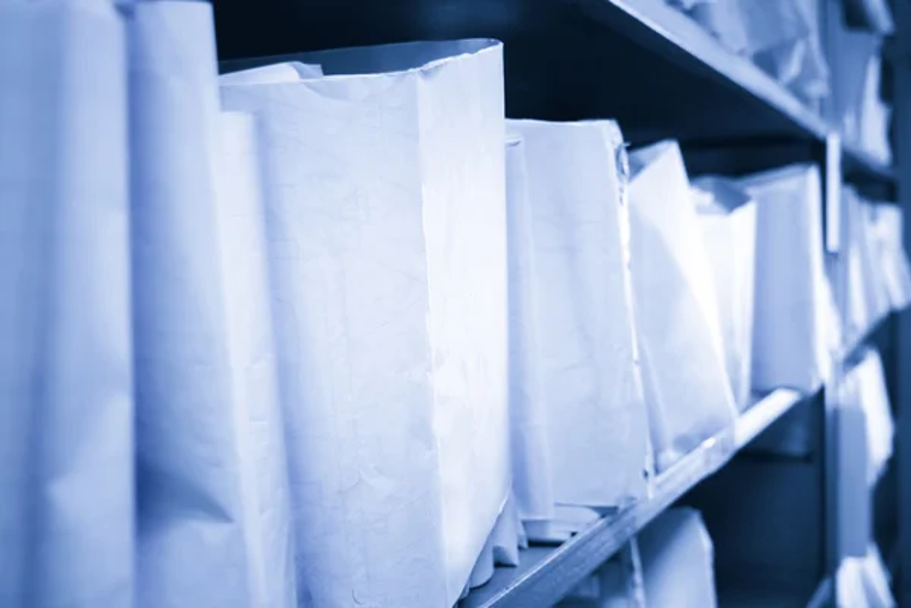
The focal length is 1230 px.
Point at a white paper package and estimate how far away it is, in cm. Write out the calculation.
Pixel: (585, 312)
Edge pixels: (570, 123), (603, 506)
Apparent size = sqrt((603 - 570)**2 + (506 - 123)**2) = 384 px
Physical size ~ 31.0 cm
Distance = focal length * physical size / apparent size = 1230 * 31.0 / 384 = 99.3 cm
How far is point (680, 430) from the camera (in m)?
1.143
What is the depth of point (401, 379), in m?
0.837
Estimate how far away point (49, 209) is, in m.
0.734
